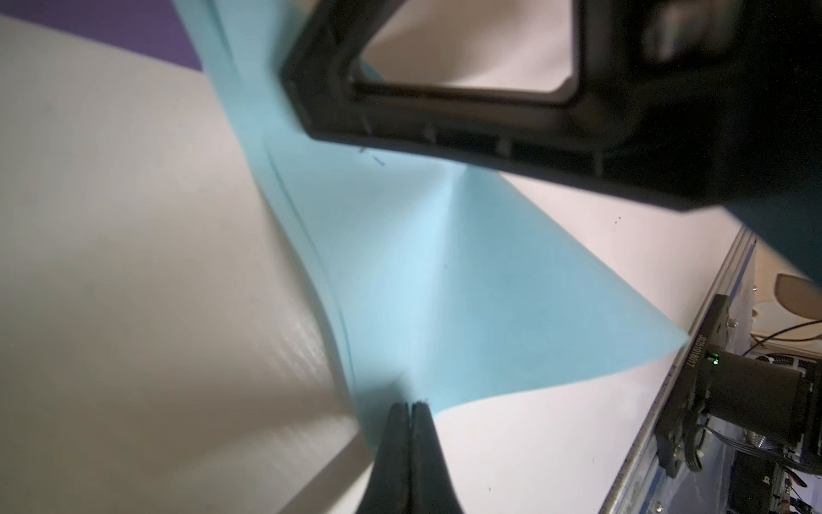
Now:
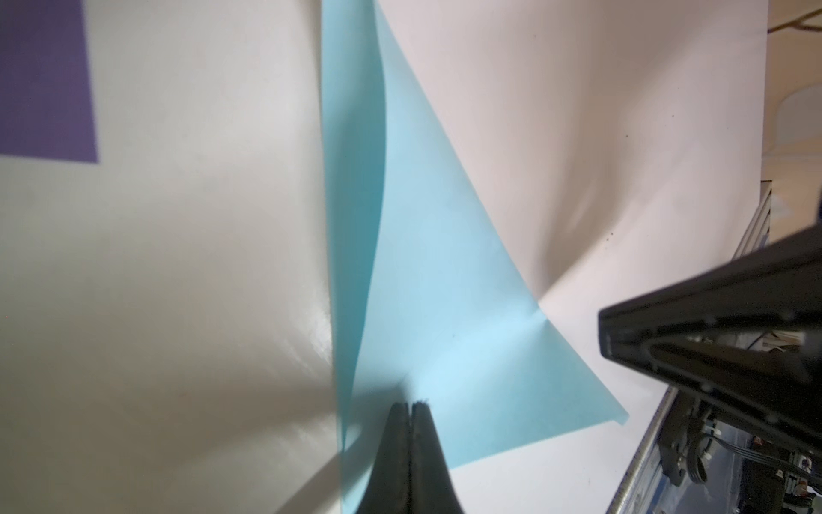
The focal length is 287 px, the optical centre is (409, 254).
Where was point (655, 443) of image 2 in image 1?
[653, 433]
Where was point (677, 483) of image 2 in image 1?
[673, 475]
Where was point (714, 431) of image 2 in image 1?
[708, 423]
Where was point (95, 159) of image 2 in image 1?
[200, 66]
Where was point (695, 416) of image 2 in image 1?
[690, 410]
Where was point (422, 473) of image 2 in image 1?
on the gripper
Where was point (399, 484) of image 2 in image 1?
on the gripper
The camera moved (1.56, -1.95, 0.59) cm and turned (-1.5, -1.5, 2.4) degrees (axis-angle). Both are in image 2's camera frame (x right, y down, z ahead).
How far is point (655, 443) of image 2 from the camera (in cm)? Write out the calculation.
Match in image 1: (653, 433)
Lens distortion: small, but non-square pixels can throw off triangulation
Depth ≈ 24.7 cm
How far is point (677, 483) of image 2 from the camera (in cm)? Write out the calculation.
Match in image 1: (673, 475)
Lens distortion: small, but non-square pixels can throw off triangulation
Depth ≈ 26.4 cm
